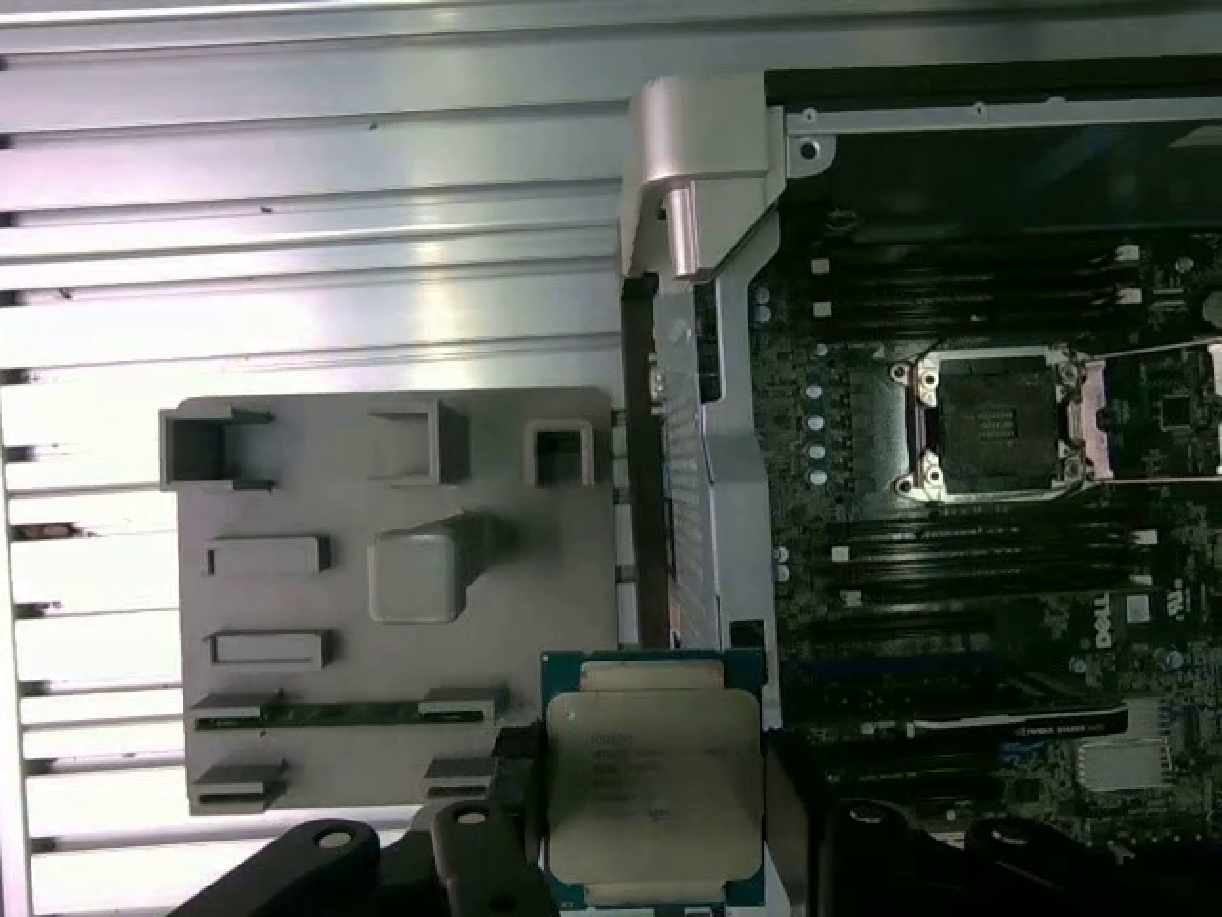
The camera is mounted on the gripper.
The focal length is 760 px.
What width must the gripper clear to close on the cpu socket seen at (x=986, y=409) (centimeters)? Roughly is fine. 8cm.
